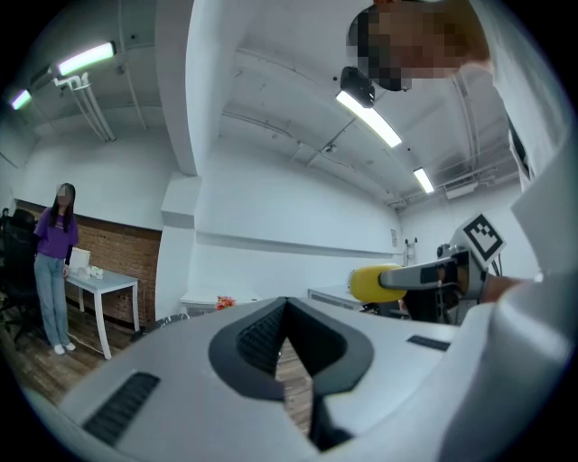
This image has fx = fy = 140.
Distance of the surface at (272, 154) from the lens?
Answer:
7.3 ft
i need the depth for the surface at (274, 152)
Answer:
7.4 ft
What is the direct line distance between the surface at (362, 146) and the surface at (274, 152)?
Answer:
5.6 ft
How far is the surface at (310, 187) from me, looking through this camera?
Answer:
8.0 ft
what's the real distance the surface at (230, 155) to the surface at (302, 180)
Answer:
4.3 ft
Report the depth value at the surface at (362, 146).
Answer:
7.2 ft
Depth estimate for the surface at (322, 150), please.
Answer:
6.6 ft
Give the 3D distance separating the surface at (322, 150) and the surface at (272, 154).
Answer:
2.9 ft
